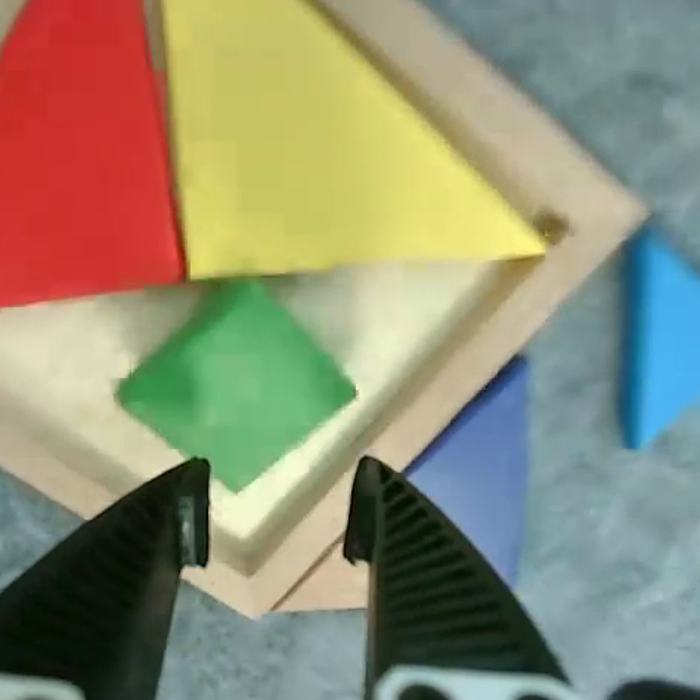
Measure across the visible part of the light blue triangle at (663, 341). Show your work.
Physical size: about 4.1 cm
Edges: (663, 237), (663, 429)
Size in the image = 429 - 237 = 192 px
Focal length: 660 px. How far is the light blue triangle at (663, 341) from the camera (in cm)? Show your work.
Depth = focal length * physical size / size in the image = 660 * 4.1 / 192 = 14.1 cm
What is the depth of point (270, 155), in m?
0.12
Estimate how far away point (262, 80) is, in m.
0.12
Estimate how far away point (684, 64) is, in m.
0.12
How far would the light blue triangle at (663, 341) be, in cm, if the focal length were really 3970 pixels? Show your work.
Depth = focal length * physical size / size in the image = 3970 * 4.1 / 192 = 84.8 cm
